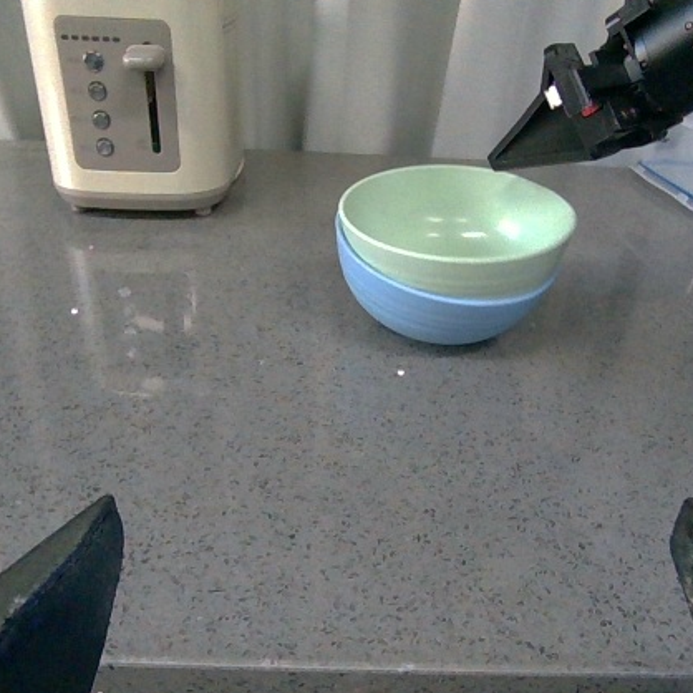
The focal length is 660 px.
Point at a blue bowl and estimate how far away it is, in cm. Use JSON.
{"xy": [423, 315], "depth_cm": 37.2}
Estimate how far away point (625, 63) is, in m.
0.347
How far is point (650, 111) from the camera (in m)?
0.362
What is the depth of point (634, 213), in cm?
65.4
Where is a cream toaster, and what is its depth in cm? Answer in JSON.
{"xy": [133, 50], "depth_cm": 47.8}
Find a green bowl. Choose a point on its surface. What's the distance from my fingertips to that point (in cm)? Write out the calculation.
Where the fingertips would meet: at (387, 522), depth ≈ 10.2 cm
Green bowl: at (453, 231), depth ≈ 45.5 cm
Forward = object depth − fingertip depth = 45.5 − 10.2 = 35.3 cm
Right of the fingertips ≈ 7.6 cm
Down from the fingertips ≈ -12.6 cm
Straight-line distance = √(forward² + right² + down²) = √(35.3² + 7.6² + (-12.6)²) = 38.2 cm
